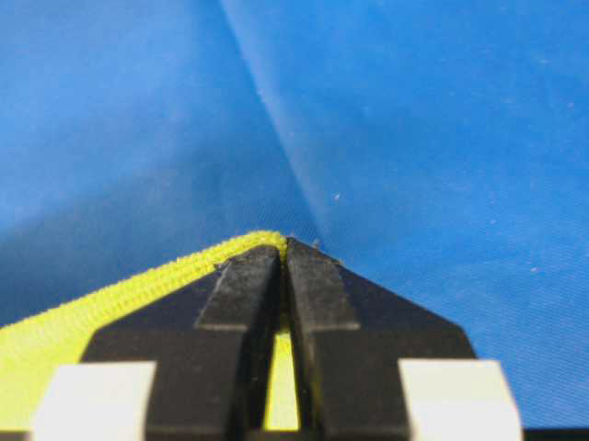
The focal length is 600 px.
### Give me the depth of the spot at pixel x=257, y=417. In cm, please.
11.3 centimeters

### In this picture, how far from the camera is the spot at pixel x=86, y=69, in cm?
28.1 centimeters

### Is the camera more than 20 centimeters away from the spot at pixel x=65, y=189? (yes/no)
Yes

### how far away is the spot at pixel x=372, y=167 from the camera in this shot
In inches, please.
10.9 inches

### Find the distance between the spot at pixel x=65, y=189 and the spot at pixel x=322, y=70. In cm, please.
13.2 centimeters

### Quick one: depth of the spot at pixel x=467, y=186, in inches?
11.0 inches

